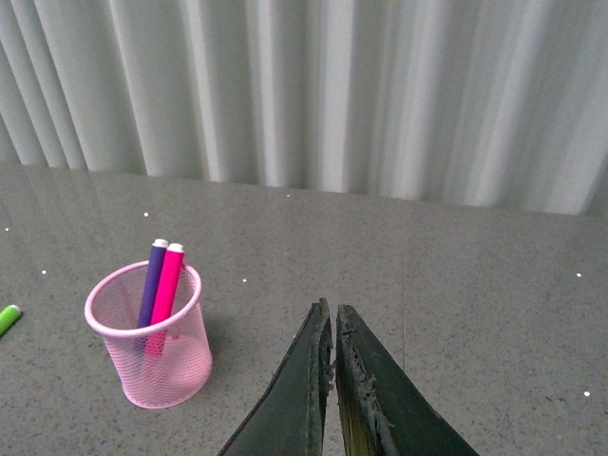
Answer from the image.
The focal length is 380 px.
The 3D distance between the spot at pixel [545, 207] and the spot at pixel [217, 144] comes to 577 millimetres.
Between the spot at pixel [163, 236] and the spot at pixel [305, 281], the one that lies farther from the camera is the spot at pixel [163, 236].
The distance between the lens and the spot at pixel [328, 319] is 90 millimetres.
The camera sees the spot at pixel [20, 294] at a depth of 442 millimetres.
The range from the camera to the spot at pixel [488, 131] is 584 millimetres.
The spot at pixel [488, 131] and the spot at pixel [20, 294] are 677 millimetres apart.
The camera is separated from the spot at pixel [545, 207] by 627 millimetres.
Seen from the camera, the spot at pixel [217, 144] lies at a depth of 686 millimetres.
